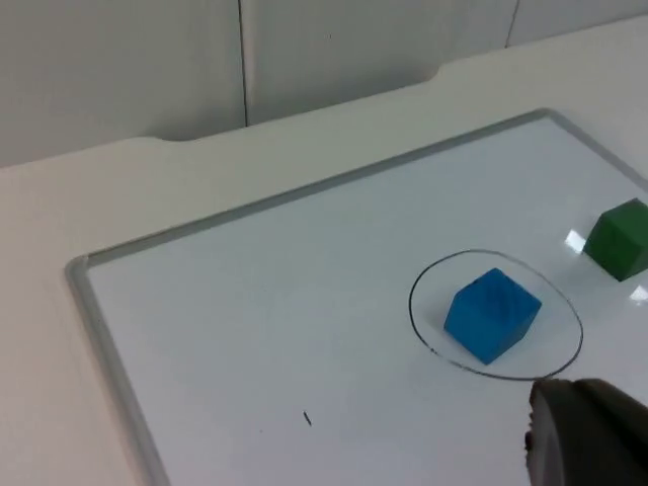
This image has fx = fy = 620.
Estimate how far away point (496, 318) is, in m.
0.475
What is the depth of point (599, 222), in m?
0.571
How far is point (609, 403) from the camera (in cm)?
10.5
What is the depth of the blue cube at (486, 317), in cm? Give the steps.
Physical span ≈ 6.6 cm
Edges: (464, 345), (516, 283)
Span in pixels = √((516 − 464)² + (345 − 283)²) = 81 px
Depth = focal length × physical span ÷ span in pixels = 620 × 6.6 ÷ 81 = 50.5 cm
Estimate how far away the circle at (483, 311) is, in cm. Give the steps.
Physical span ≈ 14.7 cm
Edges: (414, 282), (579, 351)
Span in pixels = √((579 − 414)² + (351 − 282)²) = 179 px
Depth = focal length × physical span ÷ span in pixels = 620 × 14.7 ÷ 179 = 50.9 cm
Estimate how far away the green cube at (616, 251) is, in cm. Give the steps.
Physical span ≈ 6.5 cm
Edges: (616, 208), (616, 278)
Span in pixels = 278 − 208 = 70 px
Depth = focal length × physical span ÷ span in pixels = 620 × 6.5 ÷ 70 = 57.6 cm
